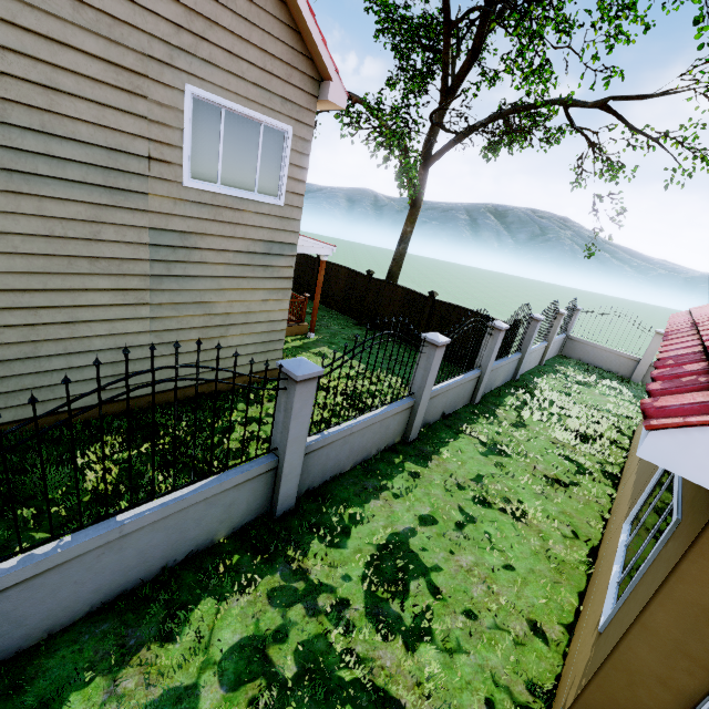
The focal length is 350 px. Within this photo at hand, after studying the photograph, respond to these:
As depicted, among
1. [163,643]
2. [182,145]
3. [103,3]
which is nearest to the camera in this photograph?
[163,643]

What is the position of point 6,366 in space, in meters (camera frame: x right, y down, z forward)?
(-4.93, 0.16, 5.01)

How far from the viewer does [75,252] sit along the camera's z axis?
5.08 metres

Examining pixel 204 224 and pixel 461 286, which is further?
pixel 461 286

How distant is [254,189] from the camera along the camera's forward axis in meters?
6.68

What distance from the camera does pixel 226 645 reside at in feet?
11.6

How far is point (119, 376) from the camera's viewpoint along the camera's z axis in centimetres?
618

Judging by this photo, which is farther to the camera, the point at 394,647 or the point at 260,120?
the point at 260,120

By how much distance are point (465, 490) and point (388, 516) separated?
1.79 m

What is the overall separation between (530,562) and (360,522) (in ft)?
8.50

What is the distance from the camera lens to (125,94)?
4816mm

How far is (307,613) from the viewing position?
3980 mm

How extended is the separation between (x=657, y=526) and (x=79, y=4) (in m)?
8.49

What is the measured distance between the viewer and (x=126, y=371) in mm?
2955

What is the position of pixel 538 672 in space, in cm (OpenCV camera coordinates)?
(203, 350, 389)

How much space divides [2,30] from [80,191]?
5.37ft

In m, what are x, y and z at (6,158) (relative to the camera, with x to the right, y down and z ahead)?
(-4.18, -2.35, 4.26)

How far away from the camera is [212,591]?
3.99 meters

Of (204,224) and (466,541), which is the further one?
(204,224)

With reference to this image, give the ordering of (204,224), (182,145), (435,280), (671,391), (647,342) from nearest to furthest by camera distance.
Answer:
1. (671,391)
2. (182,145)
3. (204,224)
4. (647,342)
5. (435,280)

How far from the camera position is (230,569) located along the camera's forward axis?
4.19 metres

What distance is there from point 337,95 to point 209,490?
7.19 metres

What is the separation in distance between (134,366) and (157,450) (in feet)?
5.21
